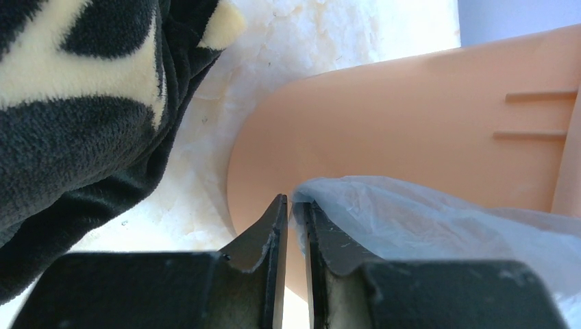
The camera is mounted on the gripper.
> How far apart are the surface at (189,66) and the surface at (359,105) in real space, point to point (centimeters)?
11.8
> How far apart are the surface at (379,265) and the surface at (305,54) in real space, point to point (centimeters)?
30.9
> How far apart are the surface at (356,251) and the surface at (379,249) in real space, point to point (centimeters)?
4.8
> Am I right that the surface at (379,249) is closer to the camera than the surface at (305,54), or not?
Yes
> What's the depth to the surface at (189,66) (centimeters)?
20.2
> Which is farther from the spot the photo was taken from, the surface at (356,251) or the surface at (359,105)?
surface at (359,105)
